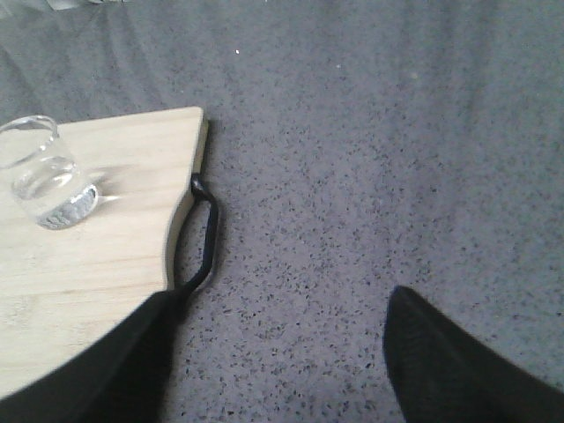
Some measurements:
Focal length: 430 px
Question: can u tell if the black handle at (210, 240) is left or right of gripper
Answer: The black handle at (210, 240)? left.

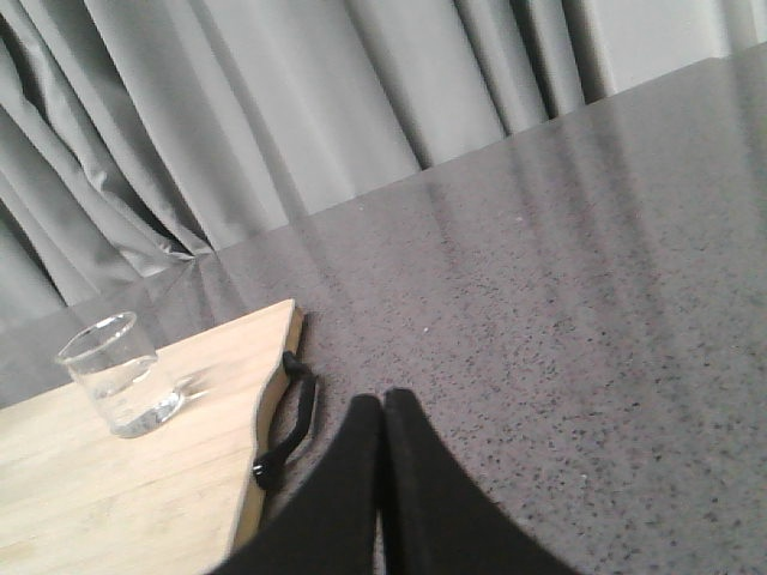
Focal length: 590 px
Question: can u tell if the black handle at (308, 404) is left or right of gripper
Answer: The black handle at (308, 404)? left.

